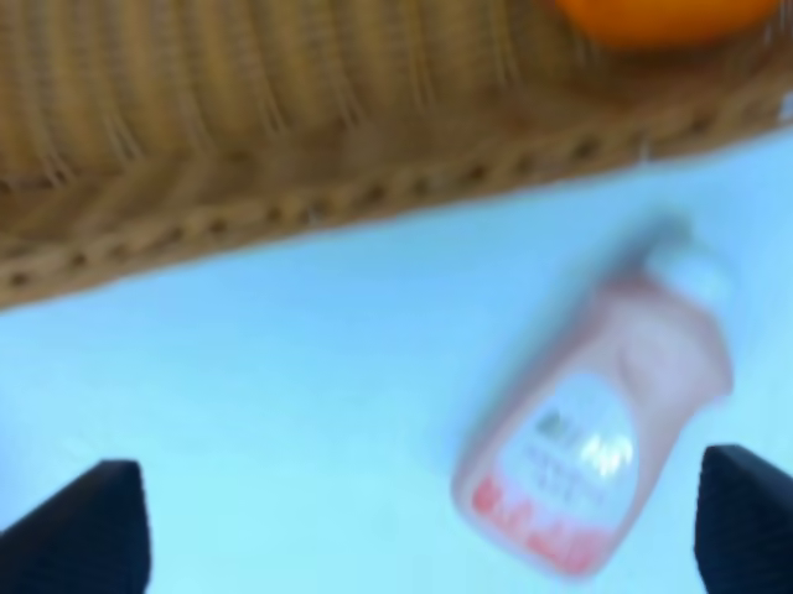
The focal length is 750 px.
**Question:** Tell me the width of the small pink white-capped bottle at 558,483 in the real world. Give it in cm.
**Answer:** It measures about 4.4 cm.

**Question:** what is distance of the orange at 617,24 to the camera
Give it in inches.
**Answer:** 7.6 in or so.

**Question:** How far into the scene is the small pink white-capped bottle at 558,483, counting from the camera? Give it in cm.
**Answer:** 22.3 cm from the camera.

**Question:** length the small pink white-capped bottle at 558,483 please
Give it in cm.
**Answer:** My estimate is 10.5 cm.

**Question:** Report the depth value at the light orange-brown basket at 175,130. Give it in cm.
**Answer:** 24.9 cm from the camera.

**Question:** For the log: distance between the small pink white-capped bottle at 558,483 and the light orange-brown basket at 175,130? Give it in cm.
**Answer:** It comes to 16.5 cm.

